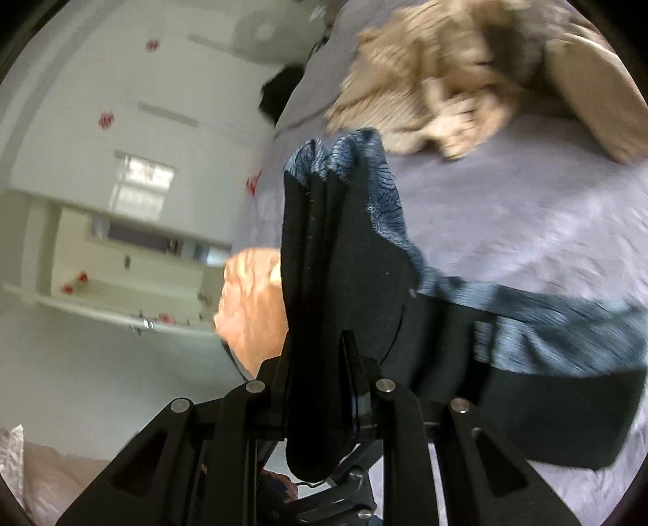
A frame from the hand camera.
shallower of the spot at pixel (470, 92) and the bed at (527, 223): the bed at (527, 223)
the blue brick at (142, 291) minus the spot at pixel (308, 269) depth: not in view
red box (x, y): not in this picture
